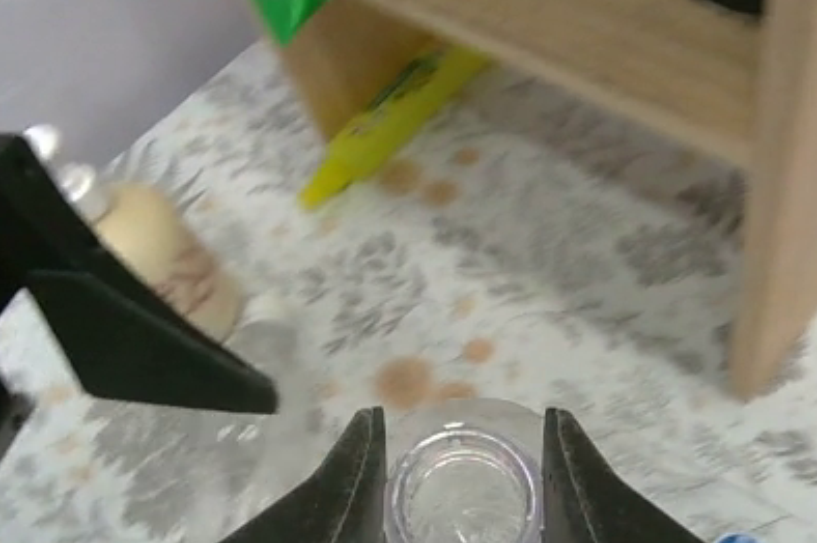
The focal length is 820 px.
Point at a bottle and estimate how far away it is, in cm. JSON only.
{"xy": [135, 218], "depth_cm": 49.9}
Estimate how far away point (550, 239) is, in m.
0.577
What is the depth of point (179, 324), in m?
0.276
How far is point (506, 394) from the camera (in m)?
0.521
